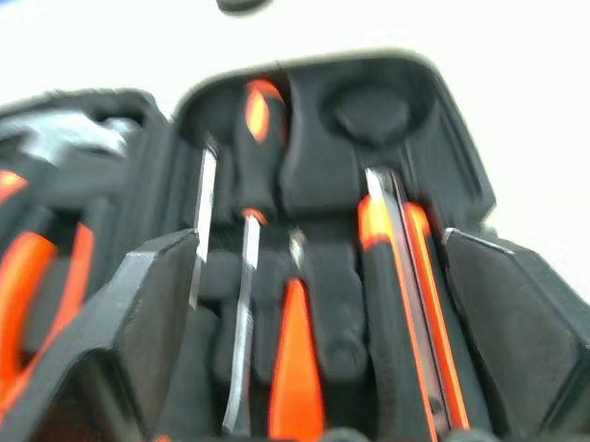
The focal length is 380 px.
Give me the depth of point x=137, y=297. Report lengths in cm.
Roughly 6.5 cm from the viewpoint.

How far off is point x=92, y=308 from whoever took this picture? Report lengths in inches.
2.5 in.

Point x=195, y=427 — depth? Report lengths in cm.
Around 12.5 cm.

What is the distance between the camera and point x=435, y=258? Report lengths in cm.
That's 14.5 cm.

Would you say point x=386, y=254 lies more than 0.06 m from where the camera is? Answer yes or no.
Yes

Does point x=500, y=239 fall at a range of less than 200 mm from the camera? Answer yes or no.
Yes

